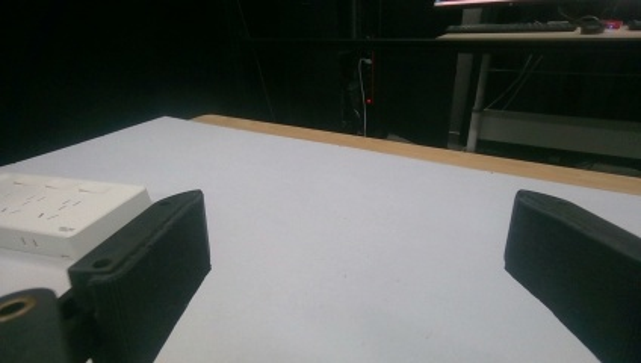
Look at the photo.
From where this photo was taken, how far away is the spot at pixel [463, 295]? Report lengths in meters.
0.216 meters
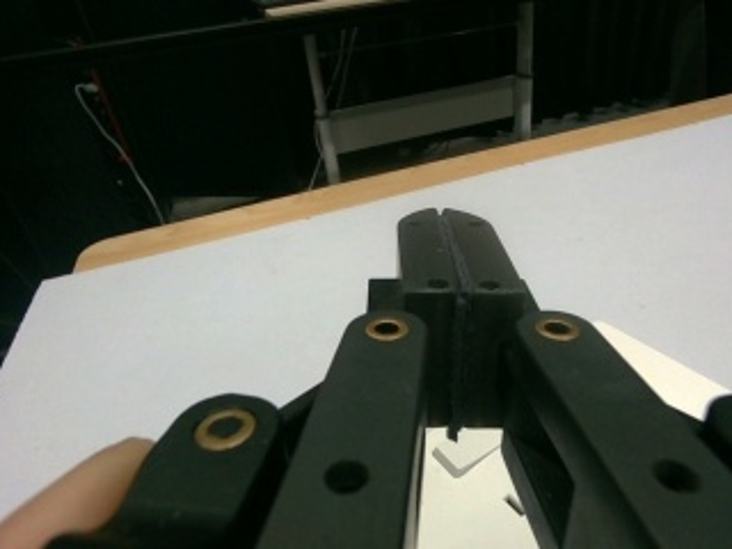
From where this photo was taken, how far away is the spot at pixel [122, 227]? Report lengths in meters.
1.469 meters
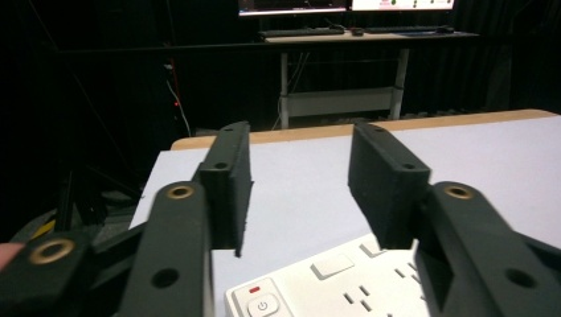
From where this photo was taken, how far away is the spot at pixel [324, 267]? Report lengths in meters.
0.208 meters
